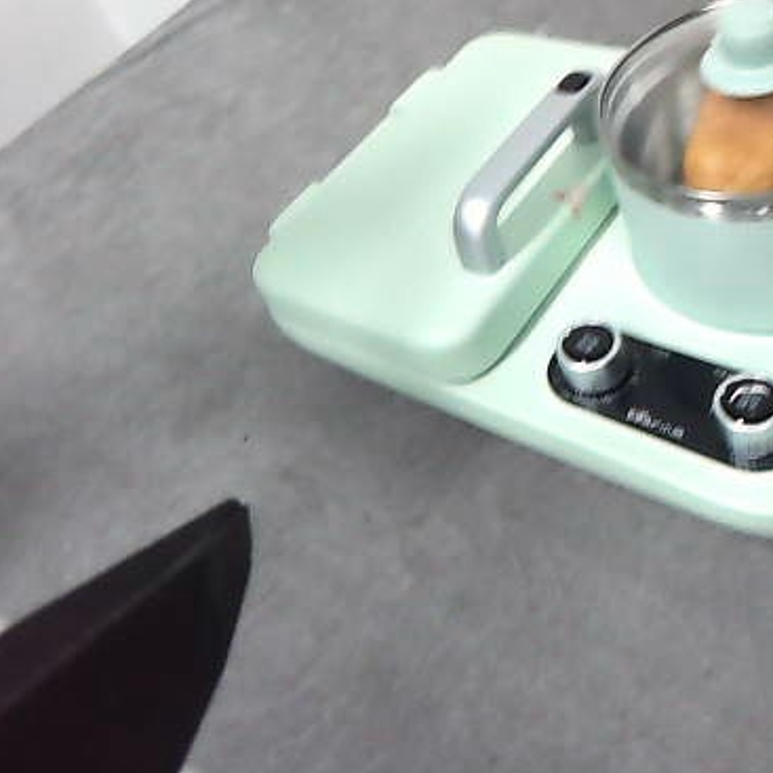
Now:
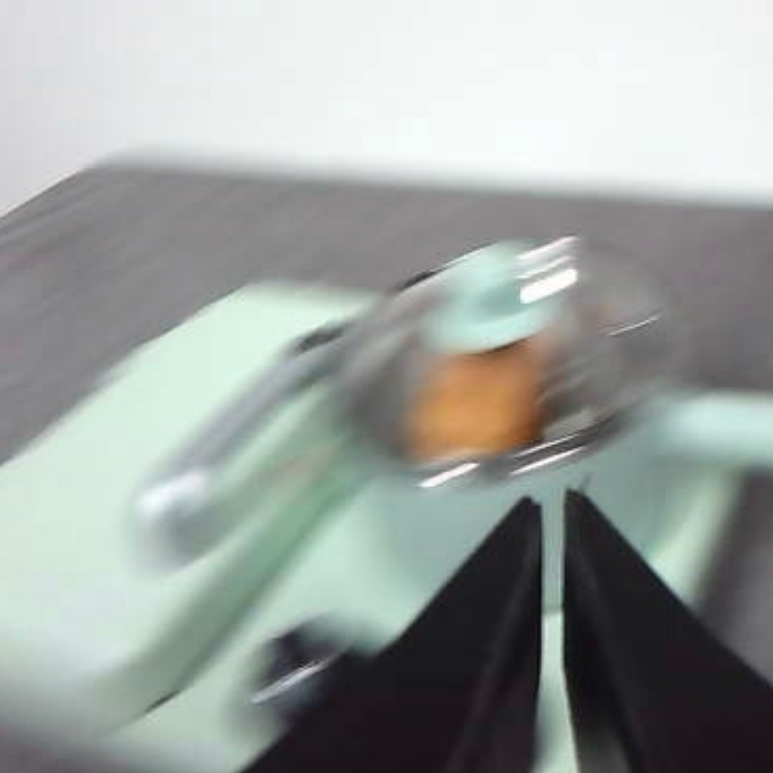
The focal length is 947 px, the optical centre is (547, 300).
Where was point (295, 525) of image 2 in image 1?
[569, 246]
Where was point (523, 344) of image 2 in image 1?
out of view
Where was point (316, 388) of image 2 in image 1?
[584, 126]
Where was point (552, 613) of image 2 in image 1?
out of view
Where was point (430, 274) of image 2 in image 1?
[694, 17]
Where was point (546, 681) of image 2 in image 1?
out of view
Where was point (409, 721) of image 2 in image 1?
on the gripper
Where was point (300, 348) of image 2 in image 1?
[569, 88]
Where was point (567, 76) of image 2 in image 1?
out of view
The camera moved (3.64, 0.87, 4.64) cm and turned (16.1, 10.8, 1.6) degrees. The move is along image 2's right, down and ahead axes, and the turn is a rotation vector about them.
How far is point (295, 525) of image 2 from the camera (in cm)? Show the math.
Match in image 1: (569, 246)
Lens distortion: small
Without the rotation = (569, 246) rotated by (-16.1, -10.8, -1.6) degrees = (388, 520)
Disparity in x = 388 − 295 = 93 px
Pixels from centre = 388 − 547 = -159 px
Depth = (focal length × move right − pixels from centre × move ahead) / disparity = (947 × 3.64 − (-159) × 4.64) / 93 = (3447.08 − (-737.76)) / 93 = 4184.84 / 93 = 45.0 cm
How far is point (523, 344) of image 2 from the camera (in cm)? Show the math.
Match in image 1: out of view, so can't triangulate
Depth by eye ≈ 41.3 cm
